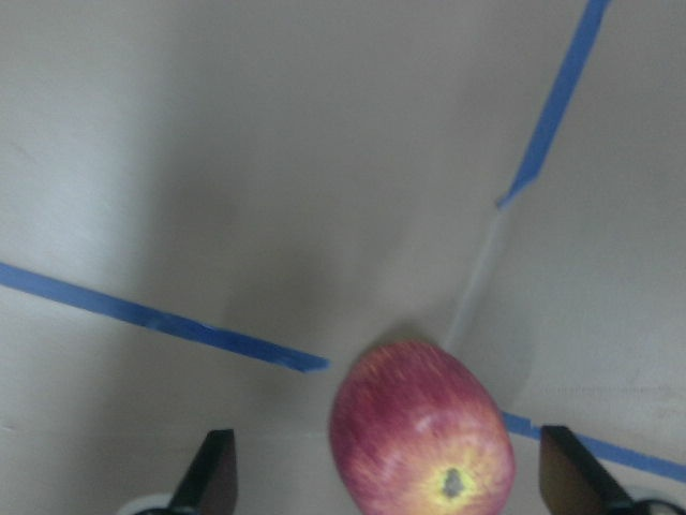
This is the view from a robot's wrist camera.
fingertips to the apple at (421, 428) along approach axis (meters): 0.03
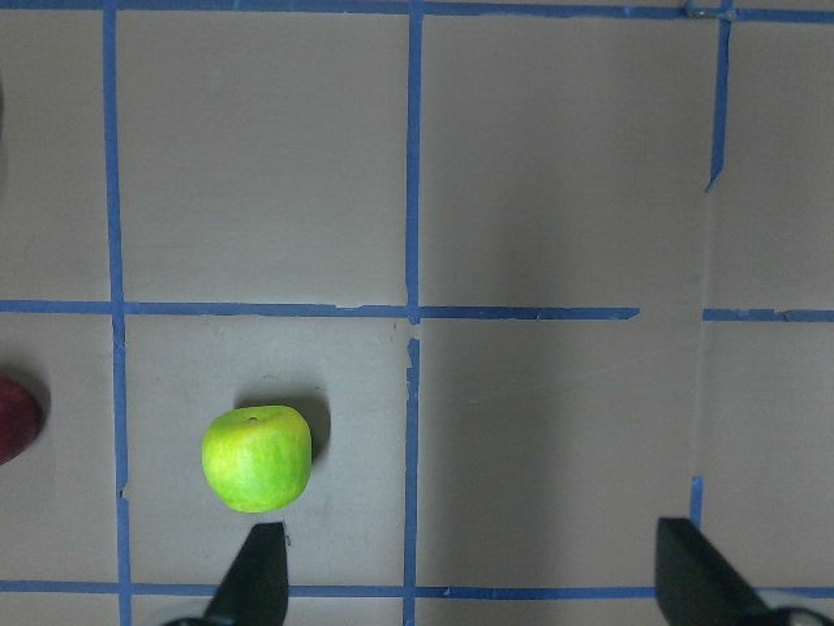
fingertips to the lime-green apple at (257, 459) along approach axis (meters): 0.27
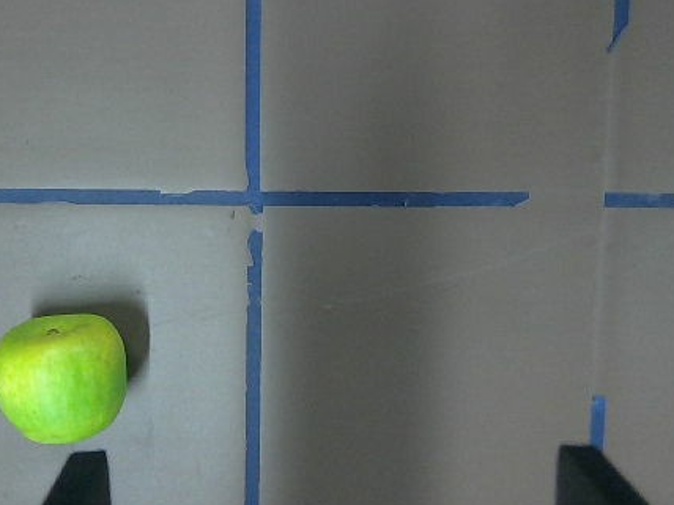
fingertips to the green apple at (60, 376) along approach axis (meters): 0.26
